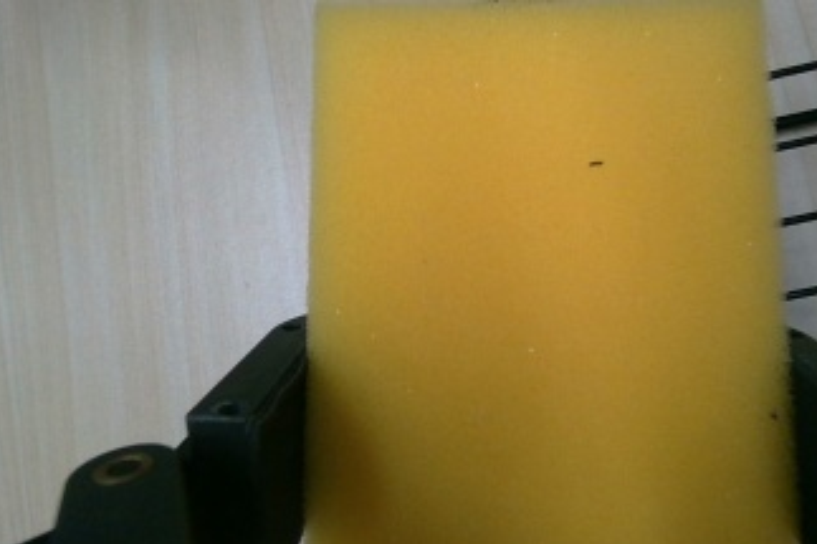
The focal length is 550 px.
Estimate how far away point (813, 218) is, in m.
0.160
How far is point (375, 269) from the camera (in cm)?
7.8
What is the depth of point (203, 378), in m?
0.174
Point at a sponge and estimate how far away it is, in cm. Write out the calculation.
Pixel: (547, 315)
Edge pixels: (309, 303), (780, 303)
Size in the image = 780 − 309 = 471 px
Physical size ≈ 6.9 cm
Distance = focal length × physical size ÷ size in the image = 550 × 6.9 ÷ 471 = 8.1 cm
